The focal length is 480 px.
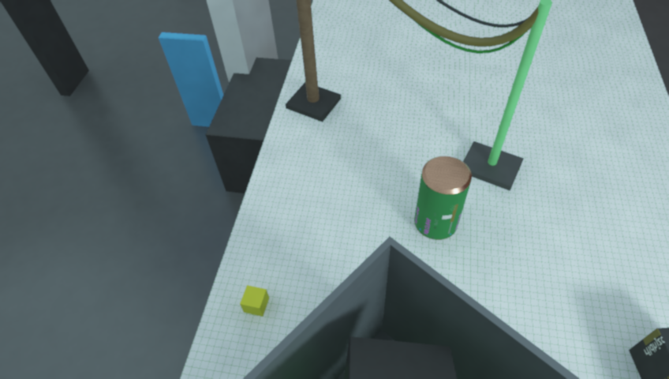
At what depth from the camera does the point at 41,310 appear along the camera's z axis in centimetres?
165.7

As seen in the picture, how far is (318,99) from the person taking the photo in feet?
2.932

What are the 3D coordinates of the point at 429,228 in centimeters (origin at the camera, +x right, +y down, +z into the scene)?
(13.8, 5.7, 69.5)

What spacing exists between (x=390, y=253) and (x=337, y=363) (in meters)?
0.172

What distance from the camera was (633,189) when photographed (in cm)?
75.9

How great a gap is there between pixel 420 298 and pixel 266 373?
0.173m

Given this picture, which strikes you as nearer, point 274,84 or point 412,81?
point 412,81

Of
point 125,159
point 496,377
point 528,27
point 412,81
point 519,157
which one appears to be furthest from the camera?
point 125,159

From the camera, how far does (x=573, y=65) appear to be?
94.9 cm

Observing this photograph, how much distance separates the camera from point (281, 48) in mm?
2510

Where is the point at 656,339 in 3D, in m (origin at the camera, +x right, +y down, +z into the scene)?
(0.371, 0.173, 0.551)

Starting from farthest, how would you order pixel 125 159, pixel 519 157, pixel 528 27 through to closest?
pixel 125 159, pixel 519 157, pixel 528 27

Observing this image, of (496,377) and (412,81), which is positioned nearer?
(496,377)

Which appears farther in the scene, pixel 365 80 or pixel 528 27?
pixel 365 80

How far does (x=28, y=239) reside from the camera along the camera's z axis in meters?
1.840

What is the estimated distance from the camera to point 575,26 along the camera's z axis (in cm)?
102.6

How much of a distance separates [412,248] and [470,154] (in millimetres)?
203

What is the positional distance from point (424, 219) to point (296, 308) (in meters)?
0.221

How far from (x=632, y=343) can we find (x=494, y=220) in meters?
0.236

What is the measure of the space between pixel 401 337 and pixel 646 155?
540mm

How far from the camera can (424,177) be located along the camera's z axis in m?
0.638

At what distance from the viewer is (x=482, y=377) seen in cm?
49.6

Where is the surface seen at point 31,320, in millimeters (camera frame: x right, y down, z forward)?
(-1034, 449, 1635)
